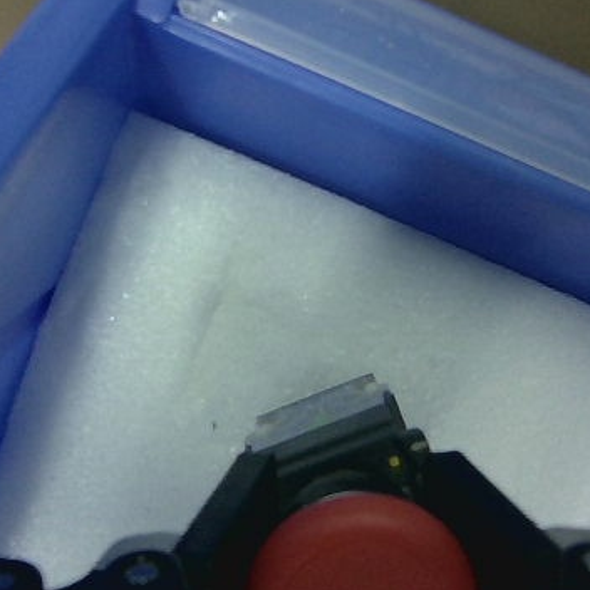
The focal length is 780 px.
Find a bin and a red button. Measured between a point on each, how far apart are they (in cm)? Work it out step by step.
Bin: at (193, 20), depth: about 15.9 cm
Red button: at (351, 552), depth: about 12.0 cm
Gap in the image plane: about 9.6 cm
Depth gap = 15.9 - 12.0 = 3.9 cm
Total distance = sqrt(gap in the image plane^2 + depth gap^2) = sqrt(9.6^2 + 3.9^2) = 10.4 cm
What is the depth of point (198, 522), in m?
0.126
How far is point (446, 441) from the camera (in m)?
0.210
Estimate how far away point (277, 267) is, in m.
0.202
